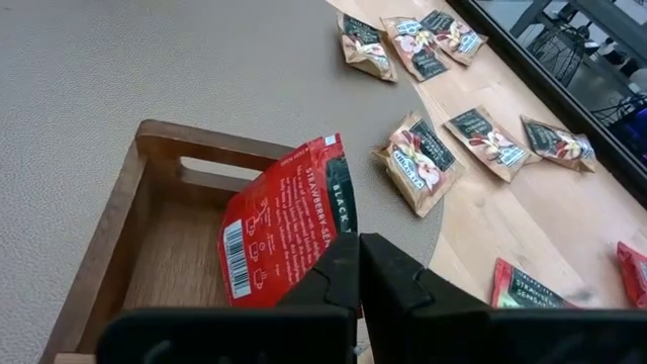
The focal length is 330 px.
[request] Camera-to-red sachet at <286, 220> range?
1) 136 mm
2) 328 mm
3) 211 mm
4) 87 mm
[reply] 1
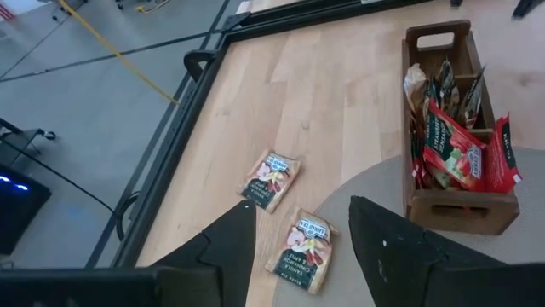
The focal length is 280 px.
[request] Camera-to-point at <32, 112> range?
1) 6283 mm
2) 2870 mm
3) 599 mm
4) 1311 mm
[reply] 2
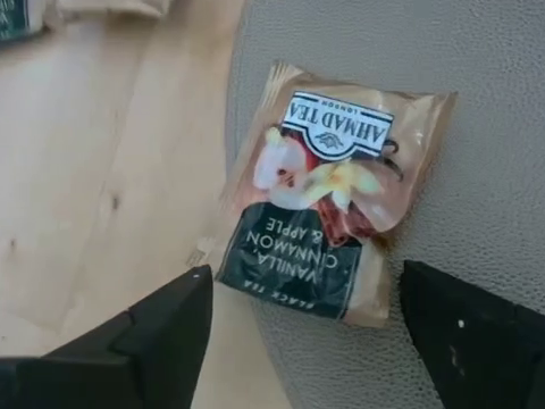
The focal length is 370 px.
[request] Camera-to-grey-white tea sachet at <330, 186> range?
1) 54 mm
2) 98 mm
[reply] 2
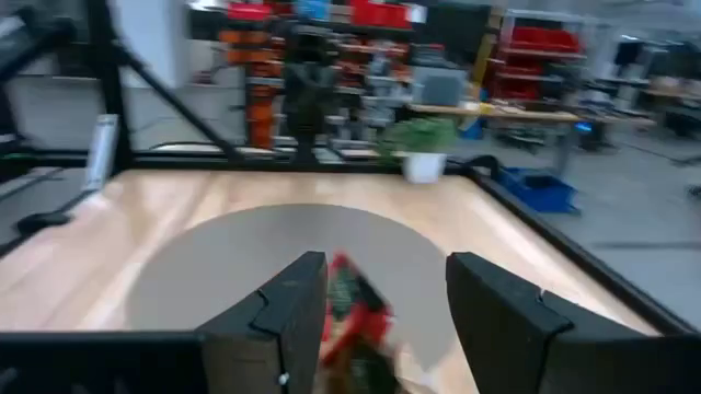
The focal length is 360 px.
[request] Camera-to-red sachets at <353, 301> range?
1) 133 mm
2) 247 mm
[reply] 2
